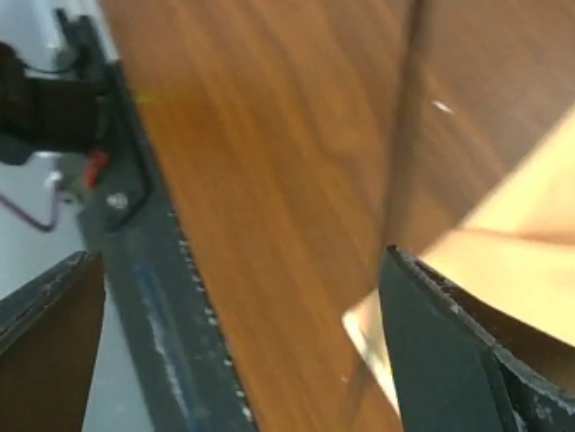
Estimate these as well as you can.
What's the camera's distance to point (447, 205)? In m, please.
=> 0.350
Seen from the camera, which is farther off, point (507, 420) or point (425, 9)?
=> point (425, 9)
Point (507, 77) — depth? In m, please.
=> 0.325
please estimate depth for point (398, 349)
In m, please.
=> 0.135
Estimate the true distance between point (425, 9) and point (507, 77). In m, please.
=> 0.062
I'm checking: point (453, 23) further than 0.2 m from the camera? Write 1 for yes and 0 for no.
=> 1
Measure point (121, 110) to point (398, 349), straight line. In m, please.
=> 0.470
So how far is point (453, 23) from point (507, 420)? In m, please.
=> 0.297
